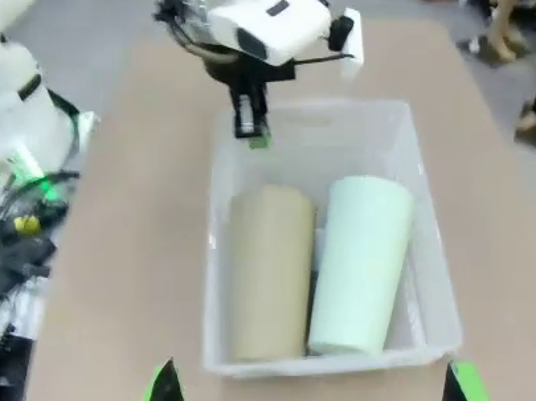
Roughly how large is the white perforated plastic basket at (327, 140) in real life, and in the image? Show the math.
Actual size ≈ 20.9 cm
Opposite edges: (208, 241), (440, 233)
Size in the image = √((440 − 208)² + (241 − 233)²) = 232 px
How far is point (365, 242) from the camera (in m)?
0.411
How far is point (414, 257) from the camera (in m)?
0.482
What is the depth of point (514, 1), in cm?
203.4
